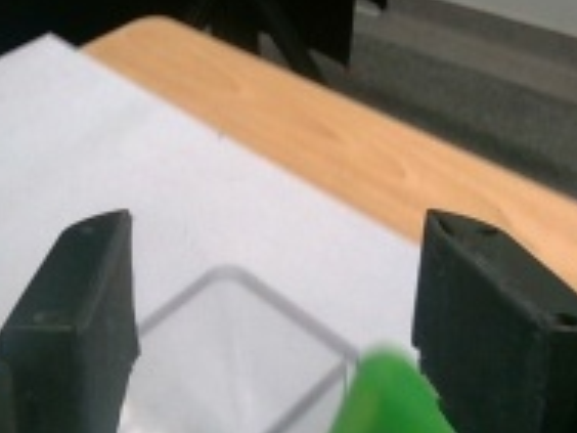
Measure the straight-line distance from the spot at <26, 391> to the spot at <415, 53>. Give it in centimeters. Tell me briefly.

approx 173.0 cm

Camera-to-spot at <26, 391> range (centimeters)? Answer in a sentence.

The depth is 6.8 cm.

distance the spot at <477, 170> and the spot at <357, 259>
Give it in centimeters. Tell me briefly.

Close to 11.2 cm.

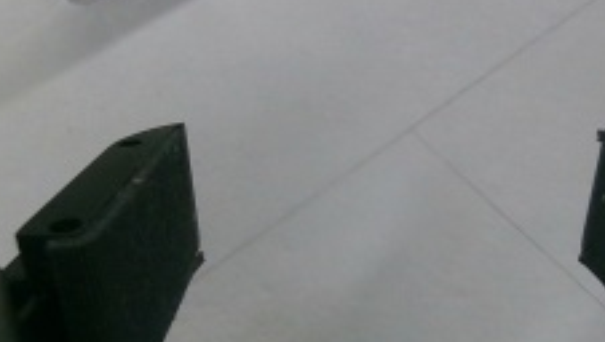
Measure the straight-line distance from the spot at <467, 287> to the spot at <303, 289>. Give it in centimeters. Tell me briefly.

approx 4.4 cm

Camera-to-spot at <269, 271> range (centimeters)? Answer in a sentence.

The depth is 15.9 cm.

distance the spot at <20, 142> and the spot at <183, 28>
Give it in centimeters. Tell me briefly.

Close to 6.6 cm.

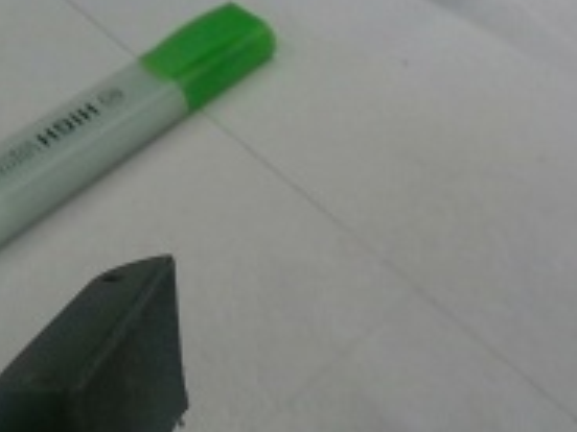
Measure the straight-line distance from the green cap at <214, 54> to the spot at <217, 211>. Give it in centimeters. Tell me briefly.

approx 5.4 cm

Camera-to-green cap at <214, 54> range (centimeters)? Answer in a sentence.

The depth is 22.0 cm.

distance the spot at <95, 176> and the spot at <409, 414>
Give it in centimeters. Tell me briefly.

Close to 11.4 cm.

